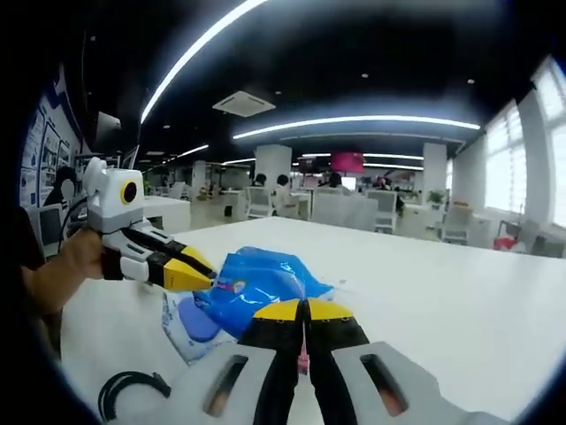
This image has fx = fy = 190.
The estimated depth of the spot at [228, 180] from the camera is 478 centimetres.
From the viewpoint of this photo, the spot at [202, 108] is 305 centimetres away.
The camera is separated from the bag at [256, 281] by 15 centimetres.
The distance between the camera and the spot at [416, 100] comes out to 240 centimetres.
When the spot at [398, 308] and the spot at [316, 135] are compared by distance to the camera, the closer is the spot at [398, 308].
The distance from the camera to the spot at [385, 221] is 234 centimetres.
